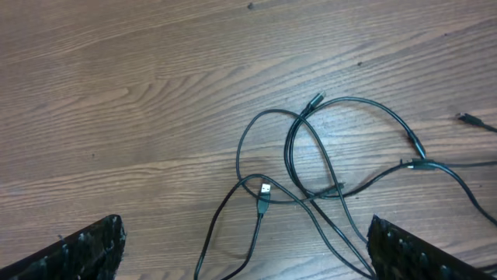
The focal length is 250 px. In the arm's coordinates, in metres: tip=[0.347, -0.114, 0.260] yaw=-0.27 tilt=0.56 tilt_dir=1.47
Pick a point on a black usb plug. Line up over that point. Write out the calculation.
Black usb plug: pixel (262, 204)
Where the gripper would land: (268, 183)
Offset right in the image: about -0.007 m
Offset up in the image: about -0.030 m
Image right, in the arm's axes = (cos(yaw), sin(yaw)) = (cos(-0.27), sin(-0.27)) = (0.964, -0.267)
Image up, in the arm's axes = (-sin(yaw), cos(yaw)) = (0.267, 0.964)
Move = offset right * image right + offset up * image up = -0.007 * (0.964, -0.267) + (-0.030) * (0.267, 0.964) = (-0.015, -0.027) m
Goal = tip + move = (0.347, -0.114) + (-0.015, -0.027) = (0.332, -0.141) m
Distance to move = sqrt((-0.015)^2 + (-0.027)^2) = 0.031 m
Lined up to begin with (within 0.02 m)? 0.031 >= 0.02, so no
